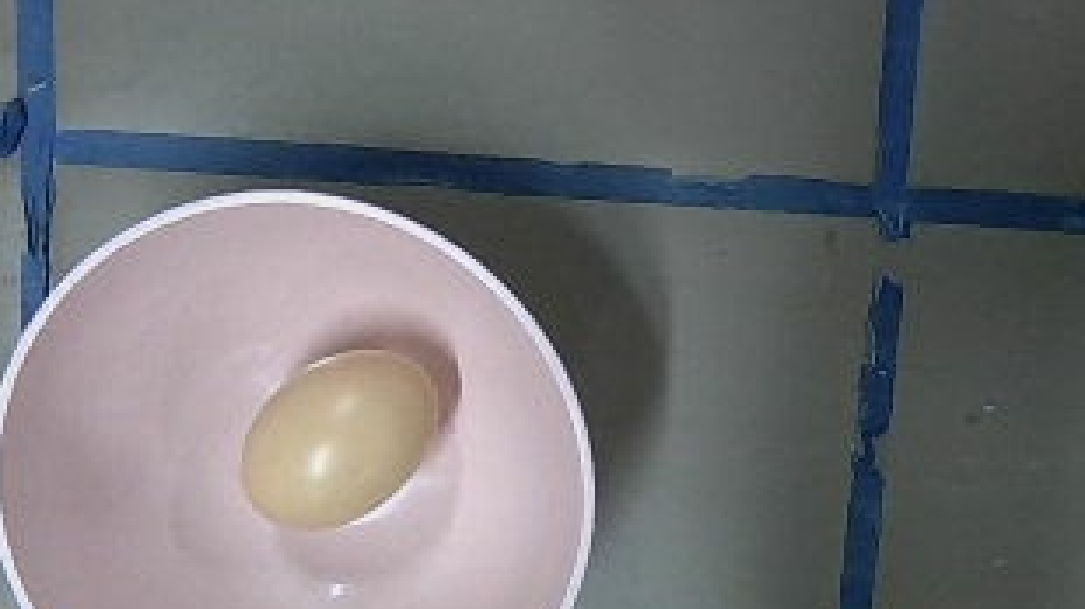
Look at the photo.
If this photo were rotated a quarter turn clockwise, which part would the egg seen at (337, 442) end up in, bottom or top?
Answer:
top
Is more or less of the egg seen at (337, 442) found on the photo's left half than on its right half?
Answer:
more
